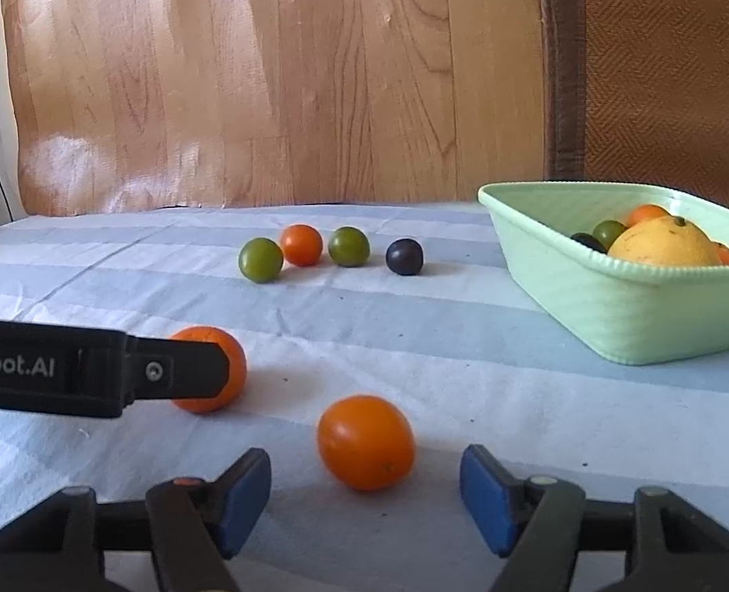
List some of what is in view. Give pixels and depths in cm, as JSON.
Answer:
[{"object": "smaller orange", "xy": [365, 442], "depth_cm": 14.9}, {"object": "yellow fruit", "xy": [672, 245], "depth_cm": 20.2}, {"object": "dark plum", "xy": [404, 256], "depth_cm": 31.9}, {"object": "green basket", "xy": [641, 309], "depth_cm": 19.0}]

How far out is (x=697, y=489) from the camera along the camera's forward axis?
14.1 centimetres

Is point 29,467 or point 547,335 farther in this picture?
point 547,335

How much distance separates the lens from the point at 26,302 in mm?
335

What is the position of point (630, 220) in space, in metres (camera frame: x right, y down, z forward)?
(0.187, -0.057, 0.325)

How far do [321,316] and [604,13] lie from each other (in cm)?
37.7

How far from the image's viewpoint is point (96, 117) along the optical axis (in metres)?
0.61

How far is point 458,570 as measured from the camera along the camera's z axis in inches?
5.07

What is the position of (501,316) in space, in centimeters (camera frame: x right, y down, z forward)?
(7.3, 1.0, 26.7)

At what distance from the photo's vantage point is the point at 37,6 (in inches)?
21.84

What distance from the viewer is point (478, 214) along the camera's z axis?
0.48 metres

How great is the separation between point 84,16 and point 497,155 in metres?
0.57

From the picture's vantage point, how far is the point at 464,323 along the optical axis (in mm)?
260

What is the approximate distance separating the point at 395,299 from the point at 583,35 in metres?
0.32

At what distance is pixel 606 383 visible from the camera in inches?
8.01

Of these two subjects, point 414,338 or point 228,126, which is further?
point 228,126

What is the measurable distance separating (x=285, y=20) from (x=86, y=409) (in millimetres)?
503

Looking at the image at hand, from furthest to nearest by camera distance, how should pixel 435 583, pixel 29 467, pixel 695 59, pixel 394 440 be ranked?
pixel 695 59 → pixel 29 467 → pixel 394 440 → pixel 435 583
